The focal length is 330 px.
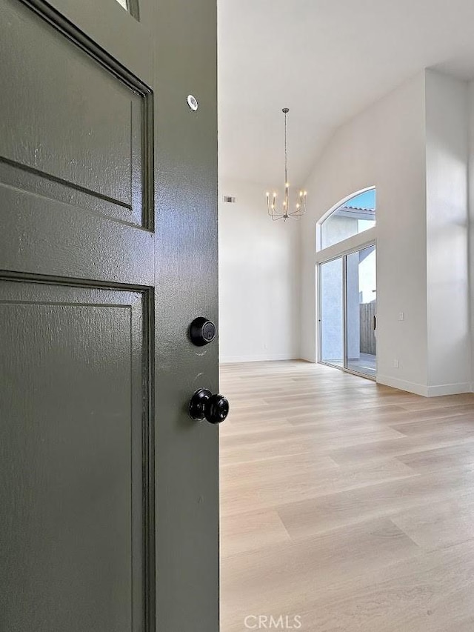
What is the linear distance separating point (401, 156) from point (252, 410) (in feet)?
13.3

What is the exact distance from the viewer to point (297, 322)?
8078mm

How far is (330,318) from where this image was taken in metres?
7.16

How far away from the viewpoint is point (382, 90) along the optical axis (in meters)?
4.82

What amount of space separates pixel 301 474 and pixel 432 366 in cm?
299

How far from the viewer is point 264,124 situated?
589cm

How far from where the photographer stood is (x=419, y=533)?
5.24 ft

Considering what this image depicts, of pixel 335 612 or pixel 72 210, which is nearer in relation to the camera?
pixel 72 210

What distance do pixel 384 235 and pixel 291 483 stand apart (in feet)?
13.7

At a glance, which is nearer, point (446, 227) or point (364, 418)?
point (364, 418)

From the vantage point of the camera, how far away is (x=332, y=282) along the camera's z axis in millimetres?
7066

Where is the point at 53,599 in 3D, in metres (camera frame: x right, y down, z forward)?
(-0.24, 0.37, 0.43)

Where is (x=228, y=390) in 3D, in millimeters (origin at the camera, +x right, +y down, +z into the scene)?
(-123, 1076, 4750)

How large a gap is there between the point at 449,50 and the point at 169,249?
5.29 meters

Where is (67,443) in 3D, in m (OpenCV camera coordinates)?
(-0.23, 0.17, 0.45)

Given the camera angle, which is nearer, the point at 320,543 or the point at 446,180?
the point at 320,543

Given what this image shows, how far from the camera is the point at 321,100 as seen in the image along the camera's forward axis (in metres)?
5.20

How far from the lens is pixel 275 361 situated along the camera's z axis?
25.1 feet

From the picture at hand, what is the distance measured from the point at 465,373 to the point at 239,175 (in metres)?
5.86

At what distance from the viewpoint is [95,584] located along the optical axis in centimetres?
49

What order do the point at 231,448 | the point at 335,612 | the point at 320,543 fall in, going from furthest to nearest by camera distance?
the point at 231,448, the point at 320,543, the point at 335,612

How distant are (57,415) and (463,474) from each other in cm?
266

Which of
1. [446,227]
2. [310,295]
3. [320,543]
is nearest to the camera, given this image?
[320,543]
